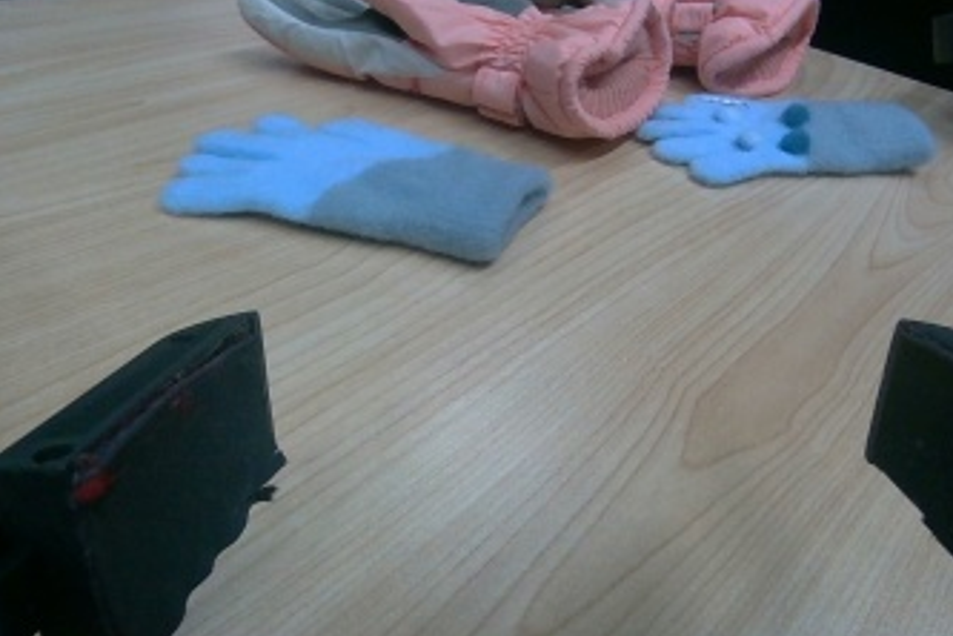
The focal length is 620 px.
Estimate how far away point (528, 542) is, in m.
0.135
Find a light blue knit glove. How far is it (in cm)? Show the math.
Position in the image: (734, 138)
Edges: (648, 140), (931, 140)
Size in pixels = 931 - 648 = 283 px
Physical size ≈ 13.1 cm
Distance = focal length × physical size / size in pixels = 620 × 13.1 / 283 = 28.7 cm
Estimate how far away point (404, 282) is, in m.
0.199
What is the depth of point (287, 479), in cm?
14.1
